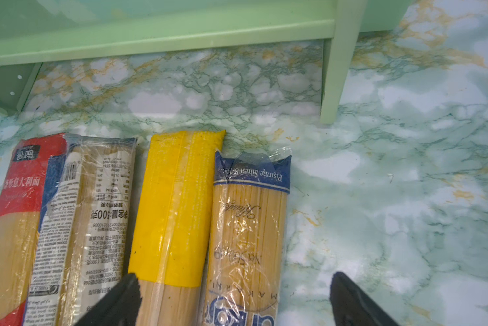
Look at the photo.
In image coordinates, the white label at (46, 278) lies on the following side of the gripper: left.
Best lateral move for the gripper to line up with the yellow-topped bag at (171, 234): left.
